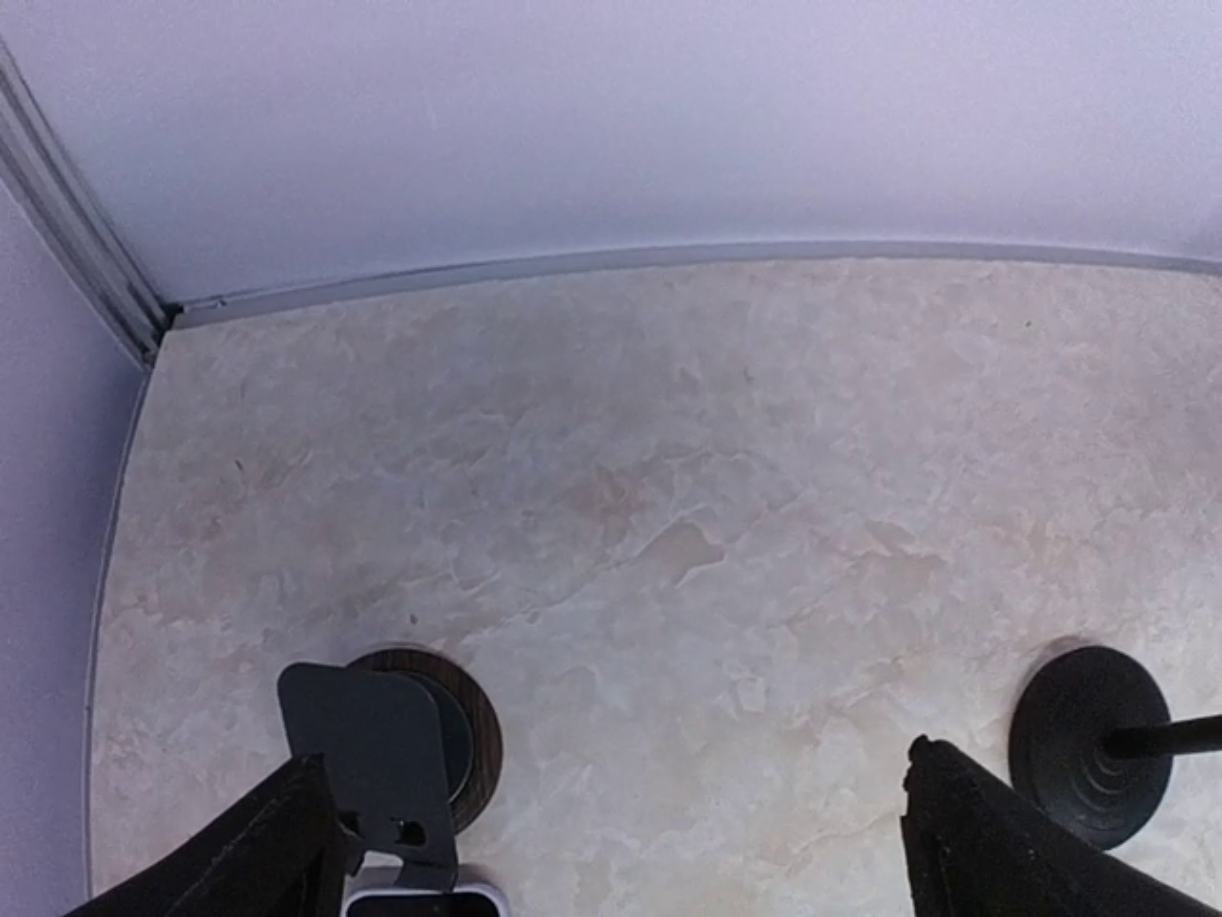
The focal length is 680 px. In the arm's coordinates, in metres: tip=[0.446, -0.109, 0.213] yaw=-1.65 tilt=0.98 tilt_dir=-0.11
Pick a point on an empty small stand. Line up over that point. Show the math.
Empty small stand: pixel (1091, 768)
Going straight down, the gripper lands at: (608, 808)
Error right in the image ≈ 0.239 m
Error up in the image ≈ -0.014 m (measured parallel to the ground, though from here the point appears above the landing spot)
Image right, in the arm's axes = (cos(yaw), sin(yaw)) = (cos(-1.65), sin(-1.65)) = (-0.079, -0.997)
Image up, in the arm's axes = (-sin(yaw), cos(yaw)) = (0.997, -0.079)
Move = error right × image right + error up × image up = 0.239 × (-0.079, -0.997) + (-0.014) × (0.997, -0.079) = (-0.033, -0.237) m
Goal = tip + move = (0.446, -0.109) + (-0.033, -0.237) = (0.413, -0.346) m
Distance to move = √((-0.033)² + (-0.237)²) = 0.239 m
Lined up before the move (within 0.02 m)? 0.239 ≥ 0.02, so no
